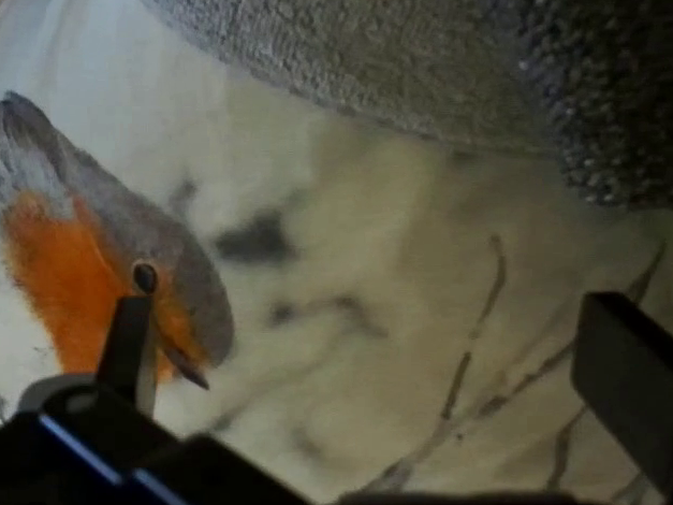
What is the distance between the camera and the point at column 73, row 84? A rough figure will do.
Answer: 0.23 m
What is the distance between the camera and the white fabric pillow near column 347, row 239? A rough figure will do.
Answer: 0.22 m
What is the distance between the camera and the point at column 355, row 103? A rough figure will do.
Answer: 0.20 m
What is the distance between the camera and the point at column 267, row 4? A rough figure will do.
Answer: 0.19 m
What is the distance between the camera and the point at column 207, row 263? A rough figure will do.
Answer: 0.23 m
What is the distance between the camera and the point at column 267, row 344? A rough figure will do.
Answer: 0.24 m
